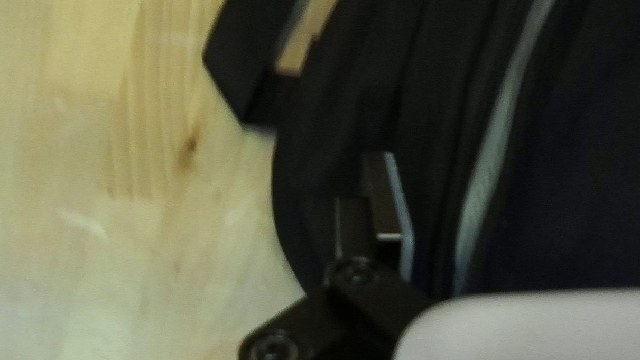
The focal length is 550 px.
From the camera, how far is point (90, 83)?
0.711 feet

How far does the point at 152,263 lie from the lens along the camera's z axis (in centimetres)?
25.1

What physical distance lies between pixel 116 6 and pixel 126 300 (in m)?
0.13

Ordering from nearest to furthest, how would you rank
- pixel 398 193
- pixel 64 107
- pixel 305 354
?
pixel 305 354
pixel 398 193
pixel 64 107

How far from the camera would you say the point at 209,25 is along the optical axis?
22.9 centimetres

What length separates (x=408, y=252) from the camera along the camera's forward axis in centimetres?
12.5

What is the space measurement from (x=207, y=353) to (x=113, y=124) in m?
0.12

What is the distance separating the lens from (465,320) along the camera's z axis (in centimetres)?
8.8

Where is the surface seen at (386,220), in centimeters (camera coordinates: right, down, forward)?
(1.5, 0.9, 13.0)

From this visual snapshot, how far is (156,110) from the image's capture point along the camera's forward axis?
23.1cm

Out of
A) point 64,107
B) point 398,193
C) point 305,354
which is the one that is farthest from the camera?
point 64,107

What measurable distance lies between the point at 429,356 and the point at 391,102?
155mm

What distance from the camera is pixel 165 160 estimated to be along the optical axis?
0.784 feet

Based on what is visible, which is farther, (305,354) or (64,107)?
(64,107)

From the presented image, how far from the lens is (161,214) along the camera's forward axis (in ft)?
0.81

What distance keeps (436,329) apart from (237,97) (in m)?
0.17

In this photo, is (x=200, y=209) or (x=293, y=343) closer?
(x=293, y=343)

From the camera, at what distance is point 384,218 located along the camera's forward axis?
0.13 metres

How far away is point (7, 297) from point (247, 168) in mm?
112

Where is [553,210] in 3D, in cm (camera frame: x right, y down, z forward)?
(10.1, 1.3, 24.1)

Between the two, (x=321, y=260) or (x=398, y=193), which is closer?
(x=398, y=193)

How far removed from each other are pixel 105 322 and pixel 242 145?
3.95 inches

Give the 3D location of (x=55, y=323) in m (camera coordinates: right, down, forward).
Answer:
(-0.114, 0.062, 0.241)
